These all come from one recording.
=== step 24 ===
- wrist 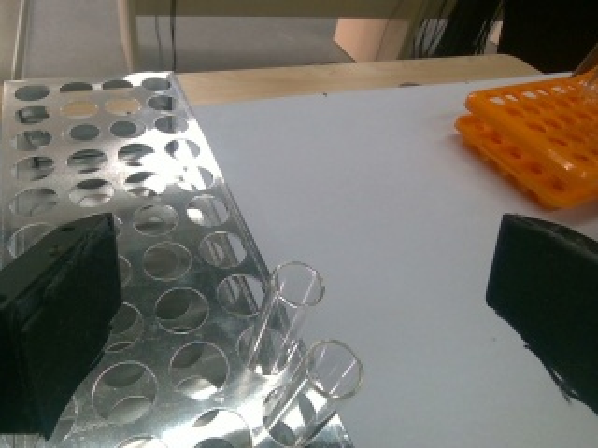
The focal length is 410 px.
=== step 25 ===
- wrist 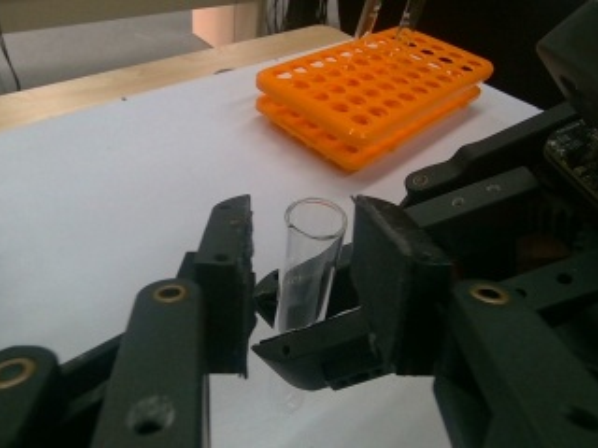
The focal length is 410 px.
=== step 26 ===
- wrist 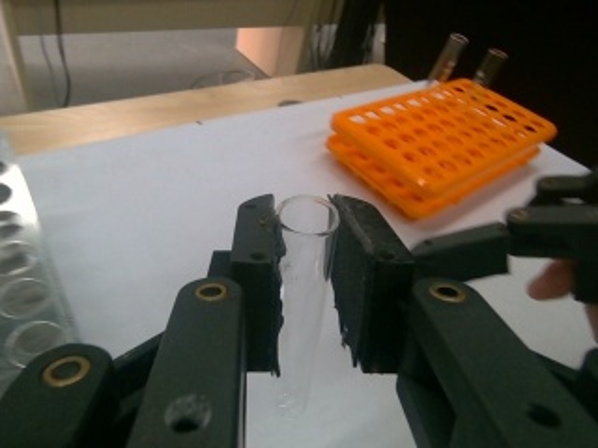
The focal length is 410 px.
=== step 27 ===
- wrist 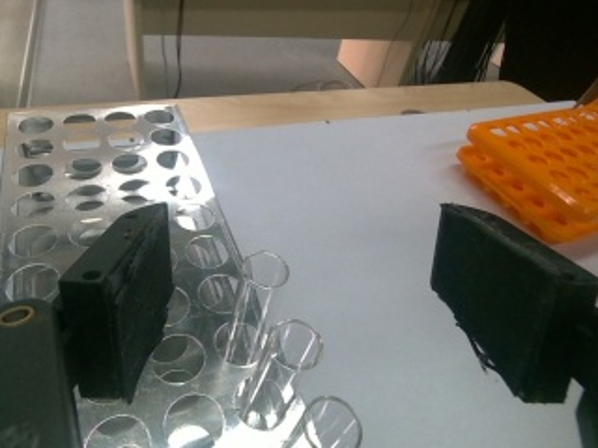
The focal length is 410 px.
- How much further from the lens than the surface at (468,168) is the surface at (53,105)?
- Approx. 1152 mm.
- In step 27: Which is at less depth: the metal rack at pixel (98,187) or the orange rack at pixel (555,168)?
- The metal rack.
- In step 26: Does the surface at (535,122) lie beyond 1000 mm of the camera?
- No.
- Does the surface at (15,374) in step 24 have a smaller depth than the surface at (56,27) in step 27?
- Yes.
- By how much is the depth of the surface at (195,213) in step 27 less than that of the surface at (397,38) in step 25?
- 266 mm.
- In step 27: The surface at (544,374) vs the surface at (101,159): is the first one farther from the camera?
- No.
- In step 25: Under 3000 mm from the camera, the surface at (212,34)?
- Yes.
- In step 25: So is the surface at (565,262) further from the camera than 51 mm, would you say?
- Yes.
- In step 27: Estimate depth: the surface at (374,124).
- Approx. 447 mm.
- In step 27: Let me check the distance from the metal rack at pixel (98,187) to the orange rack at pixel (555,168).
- Approx. 348 mm.
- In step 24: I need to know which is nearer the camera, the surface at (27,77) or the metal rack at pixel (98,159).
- The metal rack at pixel (98,159).
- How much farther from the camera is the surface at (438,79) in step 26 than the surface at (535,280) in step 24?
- 343 mm.
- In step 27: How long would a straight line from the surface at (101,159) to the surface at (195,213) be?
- Approx. 65 mm.
